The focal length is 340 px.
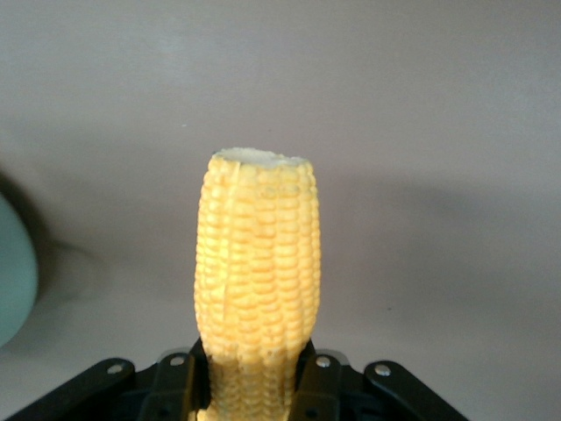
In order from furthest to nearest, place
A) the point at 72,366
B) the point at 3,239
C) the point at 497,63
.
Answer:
the point at 72,366
the point at 3,239
the point at 497,63

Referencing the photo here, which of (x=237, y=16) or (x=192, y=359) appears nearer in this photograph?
(x=192, y=359)

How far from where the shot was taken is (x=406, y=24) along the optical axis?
0.934 feet

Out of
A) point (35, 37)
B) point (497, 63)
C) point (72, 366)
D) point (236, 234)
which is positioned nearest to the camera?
point (236, 234)

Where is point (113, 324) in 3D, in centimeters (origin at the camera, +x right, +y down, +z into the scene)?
(-20.1, 13.4, 39.9)

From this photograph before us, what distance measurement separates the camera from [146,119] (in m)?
0.329

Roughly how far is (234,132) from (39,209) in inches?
9.23

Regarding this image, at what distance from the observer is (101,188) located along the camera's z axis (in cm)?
35.3

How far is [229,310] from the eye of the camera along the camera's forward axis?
112mm

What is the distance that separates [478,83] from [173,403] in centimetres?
32.6

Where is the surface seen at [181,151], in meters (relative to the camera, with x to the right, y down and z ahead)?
(-0.099, -0.060, 0.334)

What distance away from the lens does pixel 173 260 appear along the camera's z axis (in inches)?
14.50

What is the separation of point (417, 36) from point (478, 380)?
361 mm

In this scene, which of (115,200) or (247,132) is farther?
(115,200)

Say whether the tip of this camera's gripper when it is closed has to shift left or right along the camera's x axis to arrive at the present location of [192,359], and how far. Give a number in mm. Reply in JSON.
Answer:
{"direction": "left", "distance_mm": 21}

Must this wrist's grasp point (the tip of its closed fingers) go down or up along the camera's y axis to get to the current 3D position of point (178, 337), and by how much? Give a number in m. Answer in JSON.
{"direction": "down", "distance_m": 0.087}

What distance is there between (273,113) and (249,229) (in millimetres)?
230

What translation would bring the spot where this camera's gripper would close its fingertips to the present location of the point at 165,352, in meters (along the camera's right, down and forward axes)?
(-0.129, 0.108, 0.238)

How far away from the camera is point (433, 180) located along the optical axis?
31.7 cm

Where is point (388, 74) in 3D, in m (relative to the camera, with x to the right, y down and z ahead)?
(0.093, -0.121, 0.296)

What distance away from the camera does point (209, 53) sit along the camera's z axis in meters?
0.306

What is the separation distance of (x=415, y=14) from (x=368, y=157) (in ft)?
0.407

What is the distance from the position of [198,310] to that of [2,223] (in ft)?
1.112

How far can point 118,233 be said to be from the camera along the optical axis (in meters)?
0.366

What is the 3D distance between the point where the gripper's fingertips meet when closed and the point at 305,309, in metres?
0.055

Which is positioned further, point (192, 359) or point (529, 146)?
point (529, 146)

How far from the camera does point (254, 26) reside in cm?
29.7
